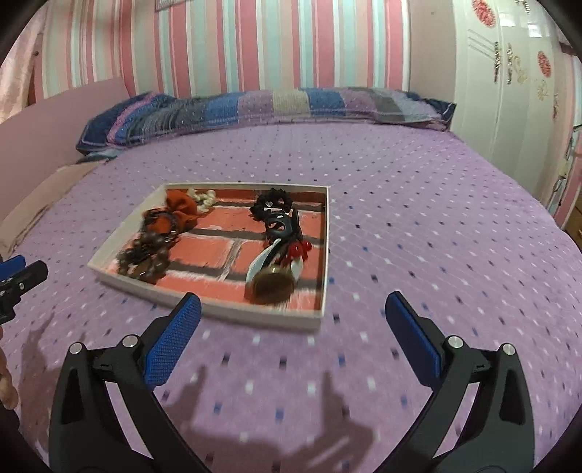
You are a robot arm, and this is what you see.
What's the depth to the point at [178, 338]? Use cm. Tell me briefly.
The point at [178, 338] sits about 8.3 cm away.
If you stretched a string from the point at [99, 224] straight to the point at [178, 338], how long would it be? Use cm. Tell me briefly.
About 48.5 cm apart.
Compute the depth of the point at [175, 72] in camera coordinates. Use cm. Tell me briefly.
Looks like 123.0 cm.
